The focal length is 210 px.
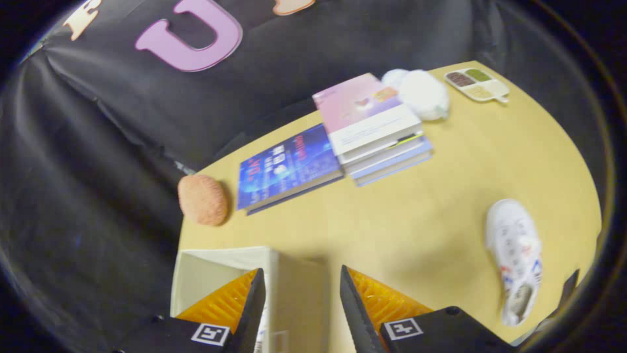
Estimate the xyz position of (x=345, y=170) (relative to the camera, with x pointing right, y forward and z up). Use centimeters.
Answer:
(6.7, 45.1, 1.4)

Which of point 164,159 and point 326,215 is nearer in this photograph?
point 326,215

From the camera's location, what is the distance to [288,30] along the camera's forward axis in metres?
0.466

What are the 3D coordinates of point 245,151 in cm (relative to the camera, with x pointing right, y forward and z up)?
(-22.3, 68.3, 9.6)

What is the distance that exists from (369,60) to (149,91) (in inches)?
28.87

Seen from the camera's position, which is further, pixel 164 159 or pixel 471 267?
pixel 164 159

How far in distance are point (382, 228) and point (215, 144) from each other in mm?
716

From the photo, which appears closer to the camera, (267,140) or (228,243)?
(228,243)

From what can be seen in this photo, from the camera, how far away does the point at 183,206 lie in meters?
0.519

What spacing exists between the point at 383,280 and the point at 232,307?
28.6 cm

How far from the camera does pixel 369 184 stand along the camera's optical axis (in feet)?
1.343

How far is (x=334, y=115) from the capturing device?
433 millimetres

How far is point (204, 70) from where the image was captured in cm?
52.9

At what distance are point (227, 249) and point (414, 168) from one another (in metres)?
0.356

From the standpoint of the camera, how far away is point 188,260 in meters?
0.289

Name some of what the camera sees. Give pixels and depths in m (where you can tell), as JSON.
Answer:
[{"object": "storage box", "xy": [296, 314], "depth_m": 0.207}, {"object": "table", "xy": [401, 222], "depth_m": 0.338}, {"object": "small tray", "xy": [476, 84]}, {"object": "blue book", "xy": [286, 169], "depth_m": 0.484}]

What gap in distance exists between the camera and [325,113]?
450mm

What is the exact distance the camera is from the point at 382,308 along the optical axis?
8.5cm
